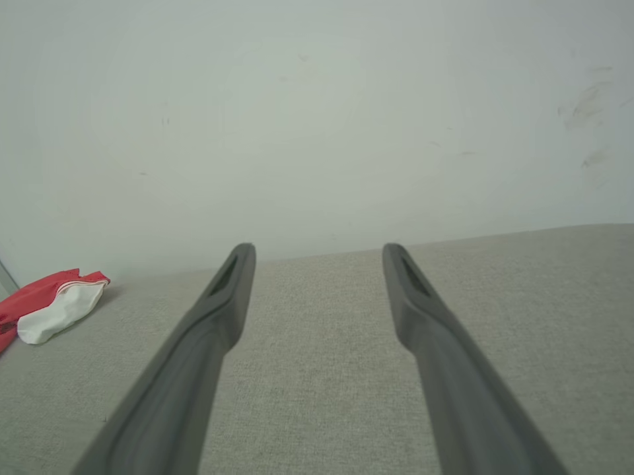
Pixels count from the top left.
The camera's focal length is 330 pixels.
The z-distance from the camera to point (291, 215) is 68.1 centimeters.
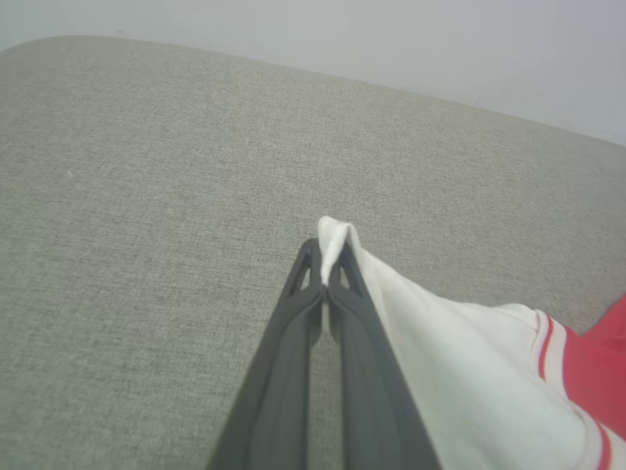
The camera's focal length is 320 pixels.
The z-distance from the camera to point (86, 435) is 12.4 centimeters.
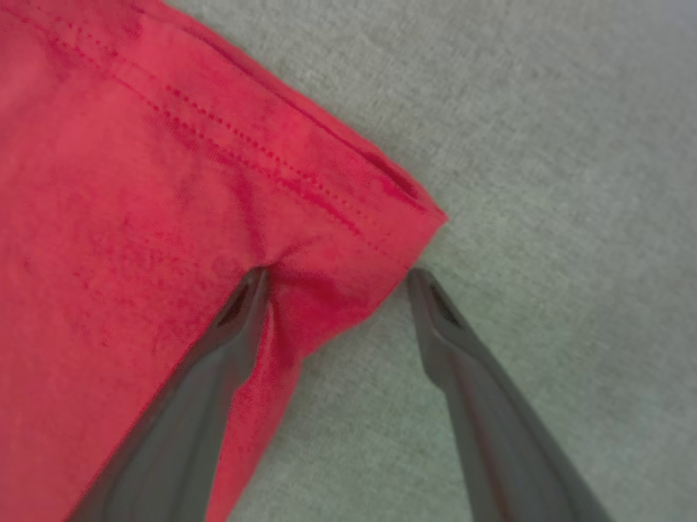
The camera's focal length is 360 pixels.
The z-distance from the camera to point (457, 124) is 8.1 centimeters.
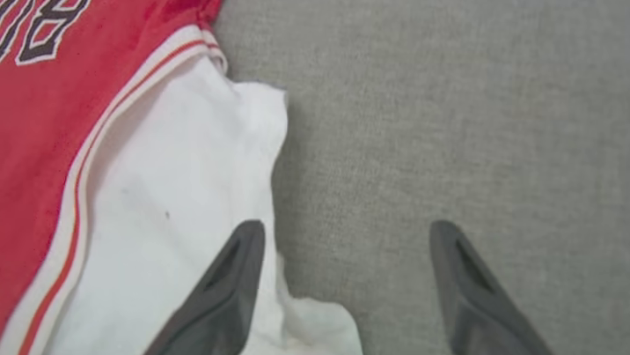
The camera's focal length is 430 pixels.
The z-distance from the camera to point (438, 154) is 16.5 centimeters.
